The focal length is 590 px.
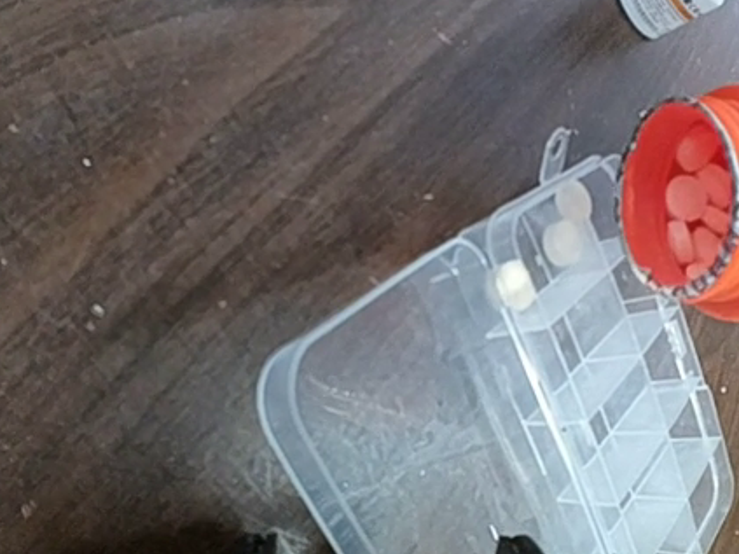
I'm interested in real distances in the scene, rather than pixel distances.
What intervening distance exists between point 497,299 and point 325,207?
0.148 ft

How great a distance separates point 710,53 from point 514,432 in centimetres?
27.7

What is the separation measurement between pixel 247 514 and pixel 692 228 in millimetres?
98

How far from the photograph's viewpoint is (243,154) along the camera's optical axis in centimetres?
11.2

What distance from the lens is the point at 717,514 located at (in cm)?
17.3

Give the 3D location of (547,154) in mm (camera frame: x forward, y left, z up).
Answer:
(167, -53, 36)

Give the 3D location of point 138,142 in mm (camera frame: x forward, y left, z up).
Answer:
(100, 42, 24)

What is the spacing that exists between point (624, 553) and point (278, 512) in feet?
0.344

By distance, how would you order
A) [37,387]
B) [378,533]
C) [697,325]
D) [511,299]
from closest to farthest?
[37,387] → [378,533] → [511,299] → [697,325]

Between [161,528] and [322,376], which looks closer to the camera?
[161,528]

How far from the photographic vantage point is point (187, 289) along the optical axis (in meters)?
0.101

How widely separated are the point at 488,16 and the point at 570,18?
51mm

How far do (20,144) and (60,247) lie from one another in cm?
2.0

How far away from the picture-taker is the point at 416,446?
4.70 inches

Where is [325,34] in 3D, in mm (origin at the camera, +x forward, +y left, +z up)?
(128, 10, 56)

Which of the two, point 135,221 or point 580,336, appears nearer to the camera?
point 135,221

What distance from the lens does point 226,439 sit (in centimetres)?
9.9

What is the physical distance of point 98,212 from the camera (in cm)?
9.4

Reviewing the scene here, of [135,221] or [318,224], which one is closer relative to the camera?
[135,221]

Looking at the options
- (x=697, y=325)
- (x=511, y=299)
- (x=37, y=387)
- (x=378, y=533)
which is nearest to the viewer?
(x=37, y=387)

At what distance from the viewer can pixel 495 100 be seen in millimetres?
158

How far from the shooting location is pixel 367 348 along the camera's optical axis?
0.118 meters

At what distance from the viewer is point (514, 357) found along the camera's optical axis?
0.136 metres
